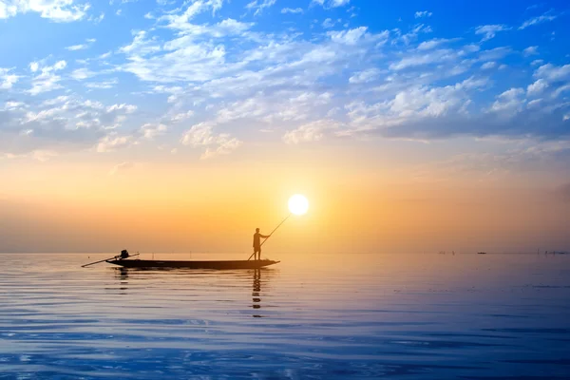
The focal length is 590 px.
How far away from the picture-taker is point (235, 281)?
121 feet

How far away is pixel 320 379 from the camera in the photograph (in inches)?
412

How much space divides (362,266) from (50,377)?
65.2m

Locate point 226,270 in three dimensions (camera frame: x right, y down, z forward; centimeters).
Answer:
(-528, 725, 5331)

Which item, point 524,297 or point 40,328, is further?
point 524,297

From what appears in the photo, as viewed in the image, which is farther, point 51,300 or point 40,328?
point 51,300

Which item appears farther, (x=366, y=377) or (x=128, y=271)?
(x=128, y=271)

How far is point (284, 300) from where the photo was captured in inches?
969

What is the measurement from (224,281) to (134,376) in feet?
87.1

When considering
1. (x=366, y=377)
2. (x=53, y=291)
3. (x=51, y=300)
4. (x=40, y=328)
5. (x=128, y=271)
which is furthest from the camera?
(x=128, y=271)

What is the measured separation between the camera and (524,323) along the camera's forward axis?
18.0 metres

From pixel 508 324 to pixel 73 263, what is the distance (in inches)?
2808

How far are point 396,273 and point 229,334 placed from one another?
40934mm

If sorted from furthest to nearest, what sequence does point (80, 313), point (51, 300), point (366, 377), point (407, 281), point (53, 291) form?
point (407, 281), point (53, 291), point (51, 300), point (80, 313), point (366, 377)

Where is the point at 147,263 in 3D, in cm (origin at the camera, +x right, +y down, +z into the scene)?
(-1313, 704, 5647)

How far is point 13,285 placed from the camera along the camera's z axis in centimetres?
3422

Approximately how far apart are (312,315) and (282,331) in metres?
3.71

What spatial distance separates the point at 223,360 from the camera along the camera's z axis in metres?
11.9

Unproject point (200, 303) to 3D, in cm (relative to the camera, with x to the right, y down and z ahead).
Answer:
(-329, 444, 2311)

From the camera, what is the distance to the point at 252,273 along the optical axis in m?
48.7

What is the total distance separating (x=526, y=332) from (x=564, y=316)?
14.6 ft

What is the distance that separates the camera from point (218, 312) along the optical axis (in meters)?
20.1

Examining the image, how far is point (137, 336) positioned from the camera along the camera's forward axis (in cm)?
1479
